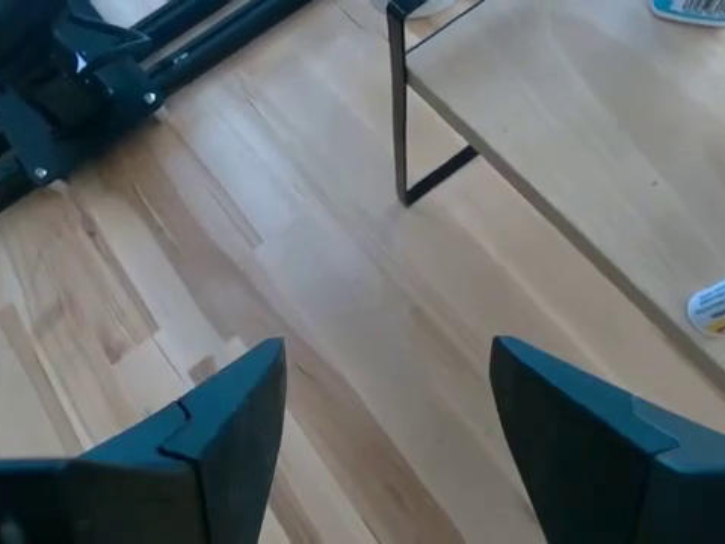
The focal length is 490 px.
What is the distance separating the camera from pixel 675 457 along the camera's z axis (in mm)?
58

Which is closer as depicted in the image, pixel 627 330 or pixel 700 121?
pixel 700 121

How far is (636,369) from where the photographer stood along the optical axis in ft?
1.049

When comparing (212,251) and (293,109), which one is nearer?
(212,251)

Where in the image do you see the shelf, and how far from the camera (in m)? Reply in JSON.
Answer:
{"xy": [612, 123], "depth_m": 0.212}

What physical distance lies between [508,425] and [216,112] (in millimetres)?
394

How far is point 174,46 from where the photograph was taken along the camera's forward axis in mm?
439

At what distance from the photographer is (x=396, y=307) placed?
0.347m

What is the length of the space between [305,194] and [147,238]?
0.431 ft

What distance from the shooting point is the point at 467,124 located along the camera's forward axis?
21.9cm

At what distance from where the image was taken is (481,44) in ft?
0.763

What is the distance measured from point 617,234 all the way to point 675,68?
88mm

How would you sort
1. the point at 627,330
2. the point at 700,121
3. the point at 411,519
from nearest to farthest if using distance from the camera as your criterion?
1. the point at 700,121
2. the point at 411,519
3. the point at 627,330

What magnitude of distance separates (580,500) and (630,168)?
17.1 centimetres

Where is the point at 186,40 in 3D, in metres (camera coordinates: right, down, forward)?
(-0.161, -0.212, 0.439)

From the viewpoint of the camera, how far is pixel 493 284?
0.346 m

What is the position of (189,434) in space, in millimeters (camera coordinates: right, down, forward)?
(-22, 21, 62)

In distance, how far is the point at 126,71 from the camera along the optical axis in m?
0.402
